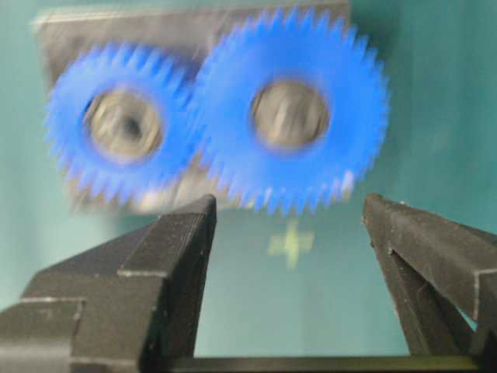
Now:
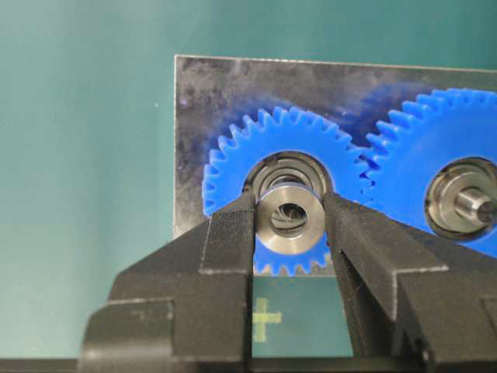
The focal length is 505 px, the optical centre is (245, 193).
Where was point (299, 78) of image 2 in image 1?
[147, 28]
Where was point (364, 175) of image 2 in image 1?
[190, 103]
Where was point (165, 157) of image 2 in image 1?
hidden
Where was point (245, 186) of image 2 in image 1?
[86, 123]
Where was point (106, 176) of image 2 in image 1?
[11, 137]
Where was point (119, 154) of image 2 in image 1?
[18, 116]
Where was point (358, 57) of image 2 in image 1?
[215, 5]
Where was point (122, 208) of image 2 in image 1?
[29, 164]
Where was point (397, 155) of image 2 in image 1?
[212, 82]
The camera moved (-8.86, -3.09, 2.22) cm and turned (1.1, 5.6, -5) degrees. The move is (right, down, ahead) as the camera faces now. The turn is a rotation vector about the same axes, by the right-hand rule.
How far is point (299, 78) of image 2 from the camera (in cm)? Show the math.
Match in image 1: (147, 28)
Lens distortion: small
With the camera's turn undone = (147, 28) rotated by (-1.1, -5.6, 5) degrees = (110, 25)
Disparity in x = 110 - 299 = -189 px
Pixels from centre = 110 - 245 = -135 px
Depth = (focal length × move right - pixels from centre × move ahead) / disparity = (505 × (-8.86) - (-135) × 2.22) / (-189) = (-4474.3 - (-299.7)) / (-189) = -4174.6 / (-189) = 22.1 cm
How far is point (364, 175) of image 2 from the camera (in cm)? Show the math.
Match in image 1: (190, 103)
Lens distortion: small
With the camera's turn undone = (190, 103) rotated by (-1.1, -5.6, 5) degrees = (147, 105)
Disparity in x = 147 - 364 = -217 px
Pixels from centre = 147 - 245 = -98 px
Depth = (focal length × move right - pixels from centre × move ahead) / disparity = (505 × (-8.86) - (-98) × 2.22) / (-217) = (-4474.3 - (-217.56)) / (-217) = -4256.74 / (-217) = 19.6 cm
